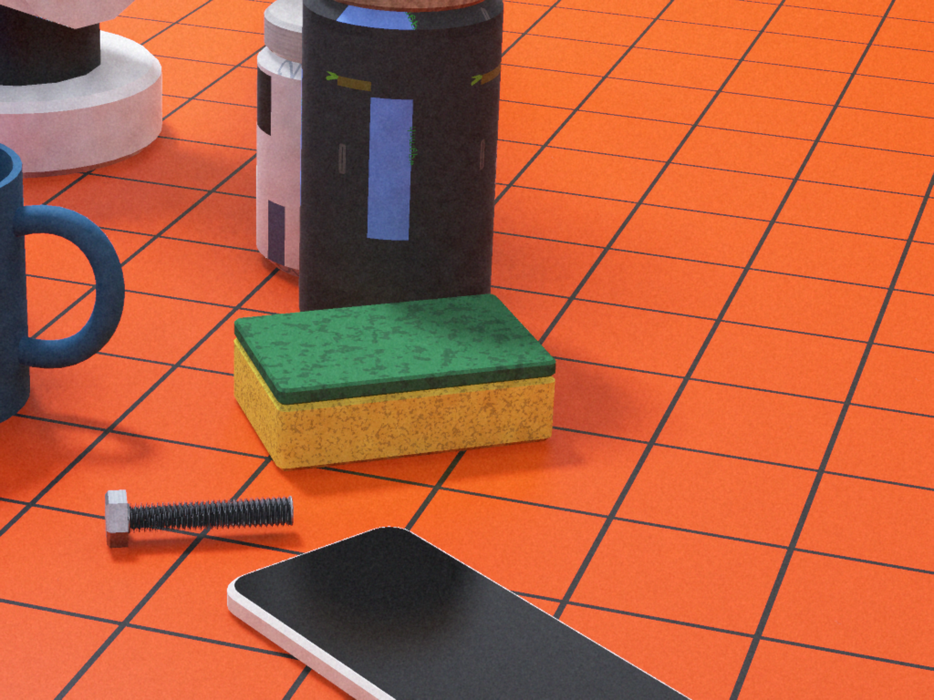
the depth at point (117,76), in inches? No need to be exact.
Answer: 43
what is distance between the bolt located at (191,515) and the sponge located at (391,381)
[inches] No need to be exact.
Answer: 3
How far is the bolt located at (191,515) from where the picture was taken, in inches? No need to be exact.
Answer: 30
